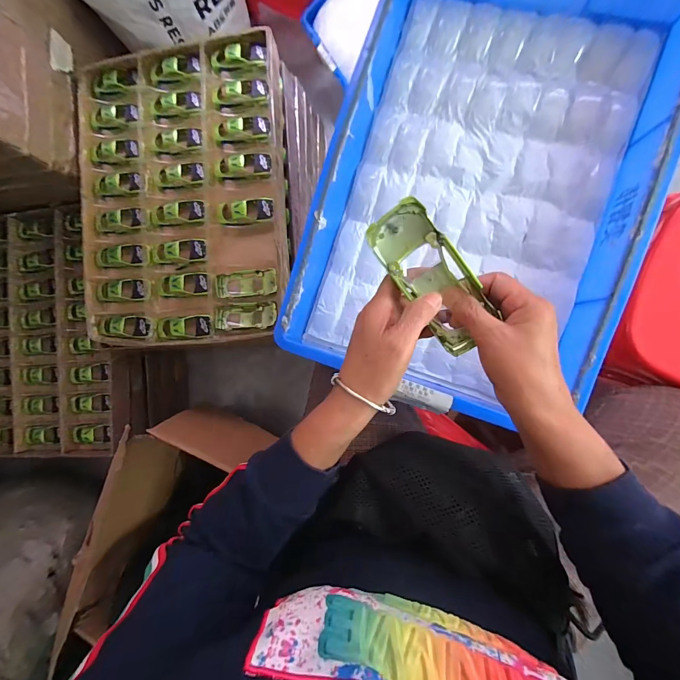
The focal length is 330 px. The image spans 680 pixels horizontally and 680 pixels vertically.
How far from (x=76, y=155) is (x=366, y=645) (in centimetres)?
101.4

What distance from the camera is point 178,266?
2.406 feet

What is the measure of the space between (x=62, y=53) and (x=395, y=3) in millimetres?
759

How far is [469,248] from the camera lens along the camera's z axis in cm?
45.1

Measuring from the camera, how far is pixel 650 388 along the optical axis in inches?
17.76

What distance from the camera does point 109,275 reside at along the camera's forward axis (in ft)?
2.458

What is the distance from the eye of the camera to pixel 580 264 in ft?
1.400

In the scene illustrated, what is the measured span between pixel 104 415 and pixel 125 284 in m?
0.361

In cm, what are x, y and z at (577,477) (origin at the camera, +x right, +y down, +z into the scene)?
(17.1, 9.9, 24.1)

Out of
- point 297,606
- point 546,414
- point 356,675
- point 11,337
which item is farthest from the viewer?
point 11,337

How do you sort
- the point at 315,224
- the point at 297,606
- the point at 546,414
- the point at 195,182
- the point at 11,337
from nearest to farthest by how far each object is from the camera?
the point at 297,606, the point at 546,414, the point at 315,224, the point at 195,182, the point at 11,337

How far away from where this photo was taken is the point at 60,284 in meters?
0.860

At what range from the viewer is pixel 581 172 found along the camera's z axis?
0.424 meters

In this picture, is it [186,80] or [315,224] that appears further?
[186,80]

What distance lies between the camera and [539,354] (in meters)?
0.250

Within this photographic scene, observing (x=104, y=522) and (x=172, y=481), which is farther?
(x=172, y=481)

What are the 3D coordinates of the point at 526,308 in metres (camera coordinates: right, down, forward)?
(0.144, -0.024, 0.258)

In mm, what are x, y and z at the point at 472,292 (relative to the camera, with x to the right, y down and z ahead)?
(114, -41, 289)

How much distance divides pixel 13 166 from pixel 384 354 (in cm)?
140.3

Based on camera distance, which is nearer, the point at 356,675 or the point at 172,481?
the point at 356,675

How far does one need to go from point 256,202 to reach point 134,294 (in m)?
0.342

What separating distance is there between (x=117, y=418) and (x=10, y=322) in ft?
1.288

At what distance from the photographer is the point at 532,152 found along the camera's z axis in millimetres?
442
